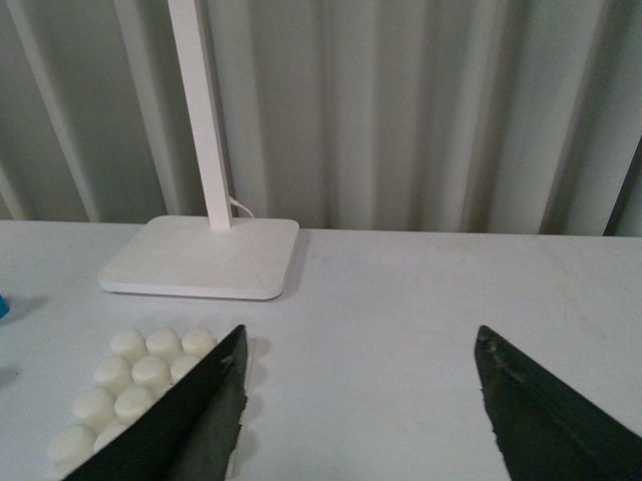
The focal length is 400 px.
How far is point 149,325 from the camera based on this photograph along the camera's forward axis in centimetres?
39.6

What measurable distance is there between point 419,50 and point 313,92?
0.472 ft

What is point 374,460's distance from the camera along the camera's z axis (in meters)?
0.273

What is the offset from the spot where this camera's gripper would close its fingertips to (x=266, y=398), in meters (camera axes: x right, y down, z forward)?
(-0.052, 0.100, 0.218)

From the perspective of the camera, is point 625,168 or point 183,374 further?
point 625,168

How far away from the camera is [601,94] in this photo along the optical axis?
0.486m

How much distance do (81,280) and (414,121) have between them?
1.522 ft

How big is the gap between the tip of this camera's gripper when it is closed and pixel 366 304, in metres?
0.322

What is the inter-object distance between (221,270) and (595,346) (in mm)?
378

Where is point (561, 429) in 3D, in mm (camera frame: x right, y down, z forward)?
(42, 32, 69)

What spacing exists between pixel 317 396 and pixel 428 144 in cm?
38.4

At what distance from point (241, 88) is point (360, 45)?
0.159 metres

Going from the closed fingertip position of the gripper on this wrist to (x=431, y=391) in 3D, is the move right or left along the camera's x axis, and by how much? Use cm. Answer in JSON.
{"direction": "right", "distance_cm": 8.1}

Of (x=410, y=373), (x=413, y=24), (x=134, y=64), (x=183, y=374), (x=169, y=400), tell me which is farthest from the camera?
(x=134, y=64)

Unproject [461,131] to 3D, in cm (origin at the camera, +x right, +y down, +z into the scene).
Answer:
(18.2, -14.8, 51.6)

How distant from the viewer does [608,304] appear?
16.03 inches

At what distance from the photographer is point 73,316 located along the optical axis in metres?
0.412

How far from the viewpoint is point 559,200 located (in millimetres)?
572

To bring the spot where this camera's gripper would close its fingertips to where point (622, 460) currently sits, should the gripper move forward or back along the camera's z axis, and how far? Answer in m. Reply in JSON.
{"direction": "back", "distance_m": 0.040}

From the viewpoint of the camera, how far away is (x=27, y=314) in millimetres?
415

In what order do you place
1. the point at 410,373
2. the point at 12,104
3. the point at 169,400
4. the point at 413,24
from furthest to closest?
the point at 12,104
the point at 413,24
the point at 410,373
the point at 169,400

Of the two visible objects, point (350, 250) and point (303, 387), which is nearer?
point (303, 387)

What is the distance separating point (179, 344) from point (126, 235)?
28.0cm

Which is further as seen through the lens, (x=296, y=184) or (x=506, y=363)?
(x=296, y=184)

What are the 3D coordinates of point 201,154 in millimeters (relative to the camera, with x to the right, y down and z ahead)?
(-144, -109, 477)

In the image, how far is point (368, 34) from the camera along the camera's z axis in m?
0.474

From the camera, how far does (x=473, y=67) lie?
47.7cm
